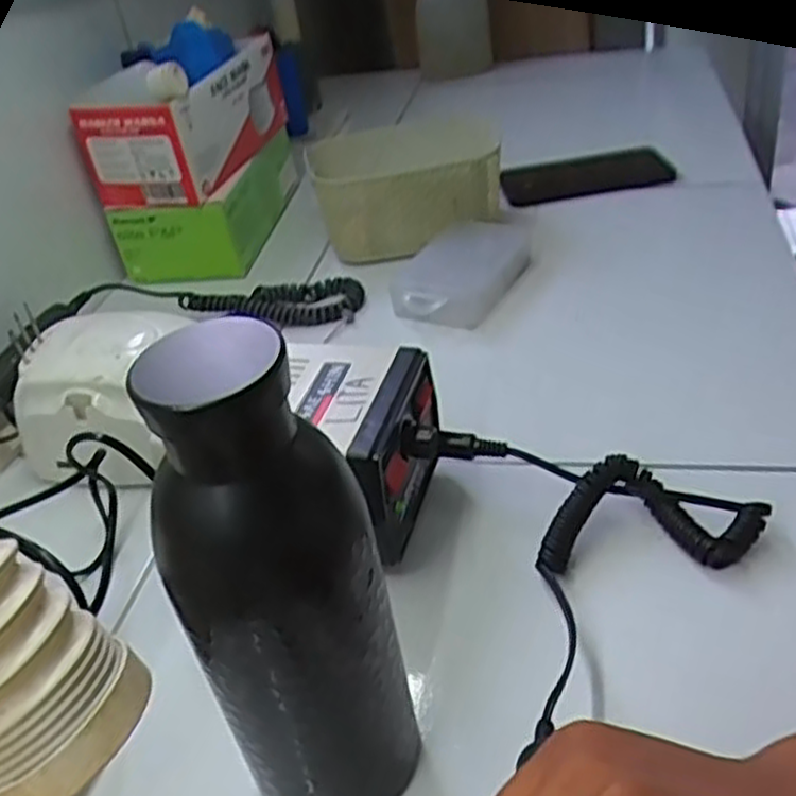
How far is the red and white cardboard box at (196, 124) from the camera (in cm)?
76.2
